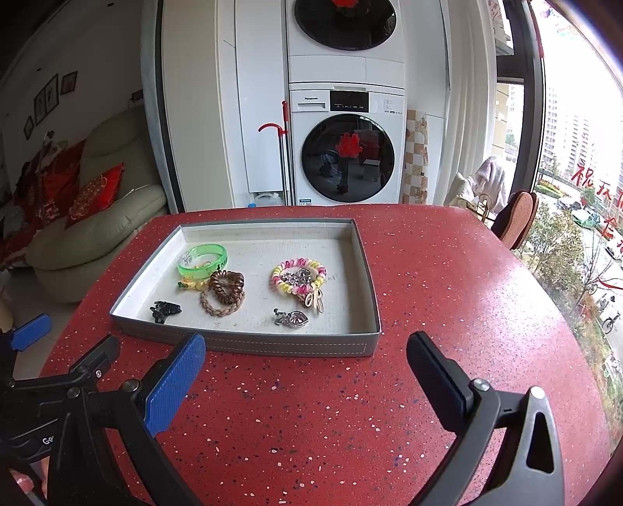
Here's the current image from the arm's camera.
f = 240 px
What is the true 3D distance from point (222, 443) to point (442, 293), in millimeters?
about 290 mm
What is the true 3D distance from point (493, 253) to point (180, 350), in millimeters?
about 456 mm
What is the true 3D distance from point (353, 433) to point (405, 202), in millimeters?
about 1419 mm
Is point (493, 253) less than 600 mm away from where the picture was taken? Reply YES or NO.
YES
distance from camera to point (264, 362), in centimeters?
about 20.8 cm
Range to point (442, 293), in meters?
about 0.266 m
